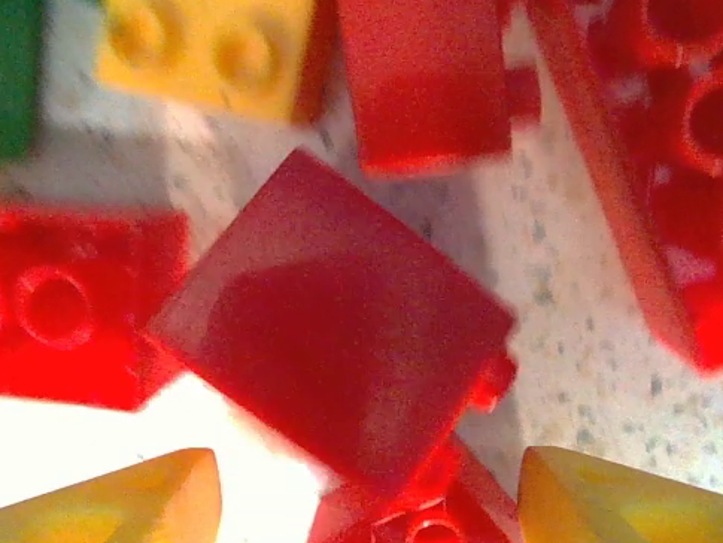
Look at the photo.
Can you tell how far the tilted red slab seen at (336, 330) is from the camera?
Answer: 3.0 in
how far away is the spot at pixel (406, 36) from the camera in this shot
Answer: 2.8 in
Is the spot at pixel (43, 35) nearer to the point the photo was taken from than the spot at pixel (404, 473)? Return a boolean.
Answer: False
